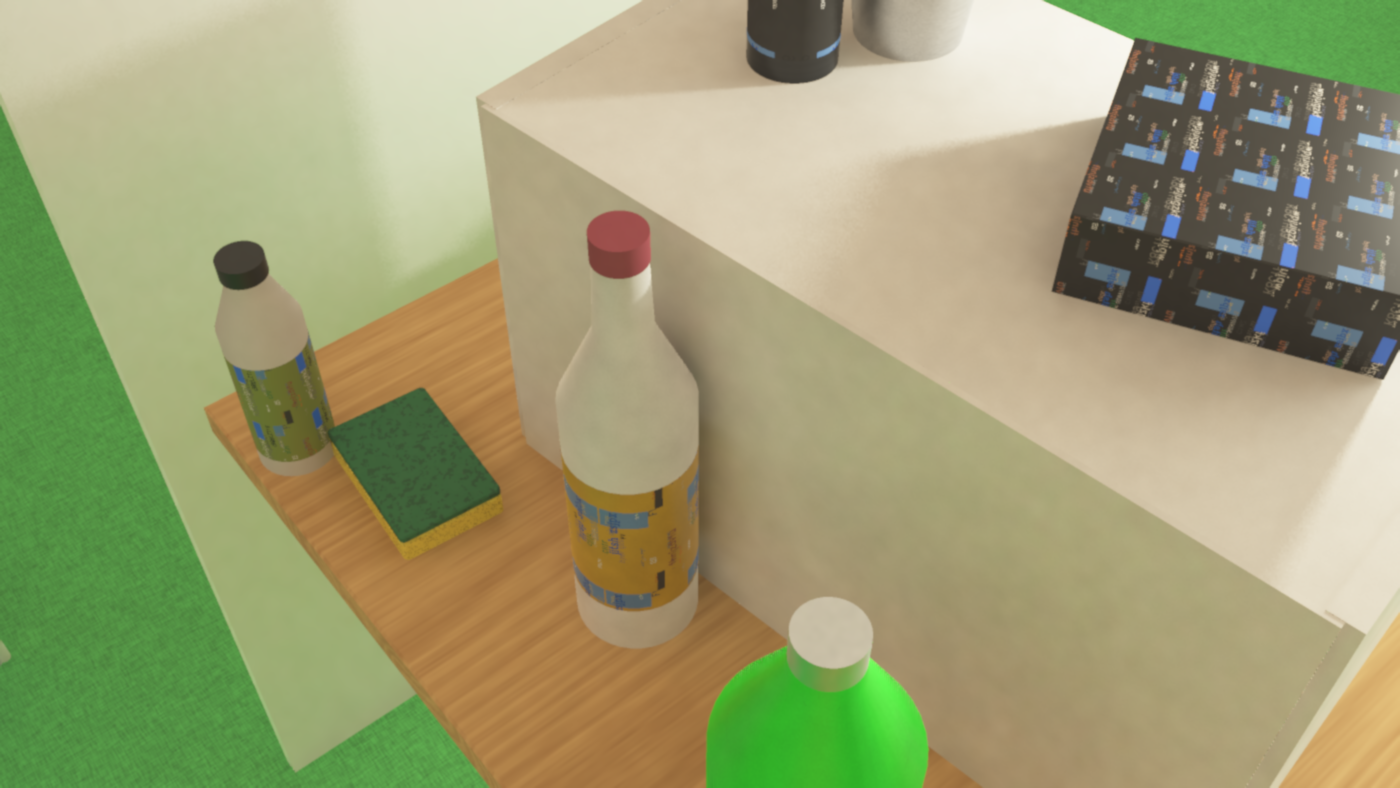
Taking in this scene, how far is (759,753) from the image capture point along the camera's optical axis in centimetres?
53.0

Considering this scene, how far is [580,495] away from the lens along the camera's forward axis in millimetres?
768

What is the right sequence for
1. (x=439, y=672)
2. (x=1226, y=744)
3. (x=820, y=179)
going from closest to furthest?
1. (x=1226, y=744)
2. (x=820, y=179)
3. (x=439, y=672)

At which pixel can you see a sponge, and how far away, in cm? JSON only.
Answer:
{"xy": [415, 472], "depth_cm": 92.2}

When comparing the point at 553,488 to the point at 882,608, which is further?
the point at 553,488

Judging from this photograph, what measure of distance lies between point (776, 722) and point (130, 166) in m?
0.78

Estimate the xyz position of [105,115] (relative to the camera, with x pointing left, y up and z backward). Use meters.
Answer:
(0.437, 0.205, -1.038)

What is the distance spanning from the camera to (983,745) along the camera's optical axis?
77.3cm

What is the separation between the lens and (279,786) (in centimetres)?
168.4

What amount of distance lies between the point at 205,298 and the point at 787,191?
66.6 cm

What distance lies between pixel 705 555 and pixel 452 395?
0.786 ft

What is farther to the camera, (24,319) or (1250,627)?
(24,319)

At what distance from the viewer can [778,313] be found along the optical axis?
0.68m

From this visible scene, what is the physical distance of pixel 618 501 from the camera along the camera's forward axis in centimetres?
75.5

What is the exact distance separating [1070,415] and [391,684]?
127.7 centimetres

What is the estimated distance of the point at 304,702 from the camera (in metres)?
1.63

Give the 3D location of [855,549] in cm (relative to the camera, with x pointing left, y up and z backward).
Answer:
(-8.3, -8.3, -75.2)

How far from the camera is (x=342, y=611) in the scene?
1.57m
